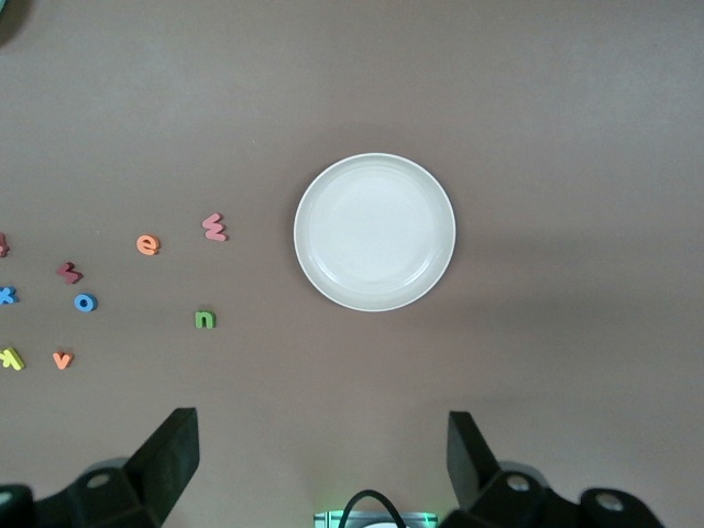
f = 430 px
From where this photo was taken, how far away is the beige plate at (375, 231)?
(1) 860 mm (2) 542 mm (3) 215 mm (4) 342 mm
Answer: 2
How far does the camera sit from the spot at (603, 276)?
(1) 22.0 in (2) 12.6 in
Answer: 1
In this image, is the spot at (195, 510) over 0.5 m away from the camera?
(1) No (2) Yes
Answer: 2
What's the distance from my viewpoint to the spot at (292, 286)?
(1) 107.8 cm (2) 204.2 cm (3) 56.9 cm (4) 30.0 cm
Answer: 3
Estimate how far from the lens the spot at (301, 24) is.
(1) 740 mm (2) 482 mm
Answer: 2
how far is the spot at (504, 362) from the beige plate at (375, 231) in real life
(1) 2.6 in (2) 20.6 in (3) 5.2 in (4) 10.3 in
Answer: 4
